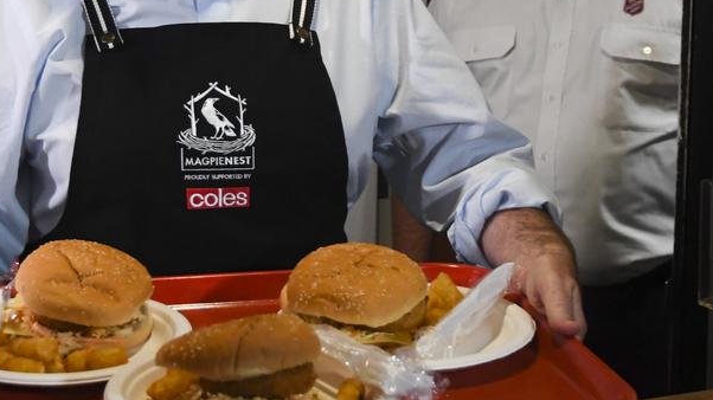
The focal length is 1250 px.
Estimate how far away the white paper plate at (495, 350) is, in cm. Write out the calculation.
Endpoints: (431, 371), (522, 308)
Actual size ≈ 12.9 cm
Size in the image = √((522 - 431)² + (371 - 308)²) = 111 px
Distance = focal length · actual size / size in the image = 1250 · 12.9 / 111 = 145.3 cm
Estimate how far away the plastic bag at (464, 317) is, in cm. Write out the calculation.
Endpoints: (415, 357), (513, 264)
Actual size ≈ 15.9 cm
Size in the image = √((513 - 415)² + (357 - 264)²) = 135 px
Distance = focal length · actual size / size in the image = 1250 · 15.9 / 135 = 147.2 cm
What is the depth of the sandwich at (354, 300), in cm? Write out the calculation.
Endpoints: (295, 266), (425, 313)
Actual size ≈ 17.1 cm
Size in the image = √((425 - 295)² + (313 - 266)²) = 138 px
Distance = focal length · actual size / size in the image = 1250 · 17.1 / 138 = 154.9 cm
